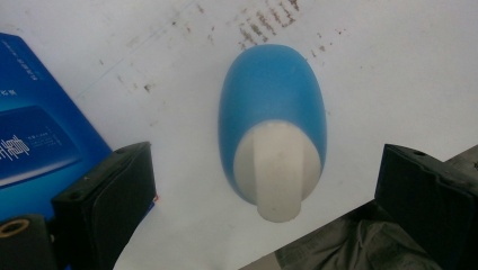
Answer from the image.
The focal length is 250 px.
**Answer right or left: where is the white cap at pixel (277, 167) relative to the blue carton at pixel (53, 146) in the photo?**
right

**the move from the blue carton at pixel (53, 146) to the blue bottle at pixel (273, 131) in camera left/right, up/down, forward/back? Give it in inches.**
right by 7.4 inches, up by 0.5 inches and back by 5.5 inches

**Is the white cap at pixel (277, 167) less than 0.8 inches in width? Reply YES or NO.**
NO

